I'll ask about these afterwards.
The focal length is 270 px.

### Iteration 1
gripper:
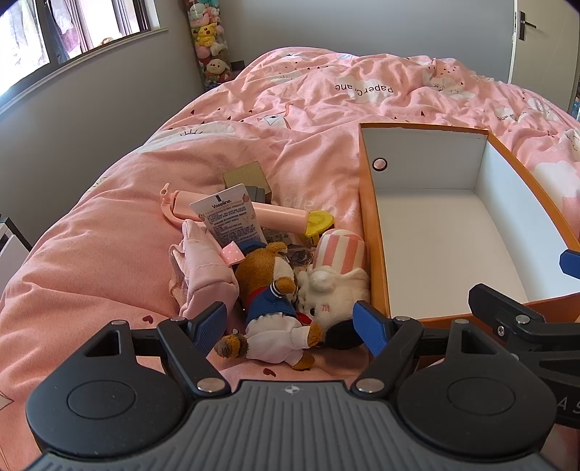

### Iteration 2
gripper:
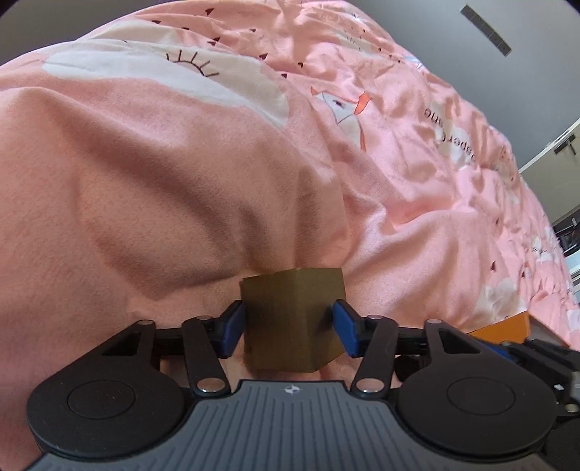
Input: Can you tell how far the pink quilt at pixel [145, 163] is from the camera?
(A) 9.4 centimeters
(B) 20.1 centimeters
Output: (A)
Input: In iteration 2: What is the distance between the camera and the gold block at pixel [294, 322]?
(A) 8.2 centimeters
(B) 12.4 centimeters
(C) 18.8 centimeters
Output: (B)
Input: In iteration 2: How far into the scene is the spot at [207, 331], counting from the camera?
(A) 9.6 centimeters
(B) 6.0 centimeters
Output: (A)
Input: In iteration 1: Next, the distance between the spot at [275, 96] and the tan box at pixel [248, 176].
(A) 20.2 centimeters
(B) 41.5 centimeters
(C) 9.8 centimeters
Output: (B)
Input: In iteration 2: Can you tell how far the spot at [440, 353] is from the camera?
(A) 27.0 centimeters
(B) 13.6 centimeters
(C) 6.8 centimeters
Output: (C)
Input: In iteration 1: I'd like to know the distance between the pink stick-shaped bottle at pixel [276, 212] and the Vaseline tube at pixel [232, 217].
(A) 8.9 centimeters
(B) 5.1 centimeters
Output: (B)
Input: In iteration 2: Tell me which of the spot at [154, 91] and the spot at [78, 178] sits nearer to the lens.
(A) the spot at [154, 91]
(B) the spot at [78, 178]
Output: (B)
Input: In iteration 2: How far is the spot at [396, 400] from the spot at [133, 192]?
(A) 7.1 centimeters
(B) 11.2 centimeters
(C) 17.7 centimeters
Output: (B)
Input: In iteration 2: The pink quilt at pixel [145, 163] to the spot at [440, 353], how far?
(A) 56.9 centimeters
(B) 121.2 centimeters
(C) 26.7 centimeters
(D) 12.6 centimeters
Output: (D)
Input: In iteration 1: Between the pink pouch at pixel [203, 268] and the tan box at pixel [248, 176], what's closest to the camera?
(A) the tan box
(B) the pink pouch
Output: (B)
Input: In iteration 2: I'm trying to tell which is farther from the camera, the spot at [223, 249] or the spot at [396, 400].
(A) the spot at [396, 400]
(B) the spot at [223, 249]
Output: (B)
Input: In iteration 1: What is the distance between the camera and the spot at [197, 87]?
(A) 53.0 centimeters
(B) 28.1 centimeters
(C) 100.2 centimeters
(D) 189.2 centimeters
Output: (D)
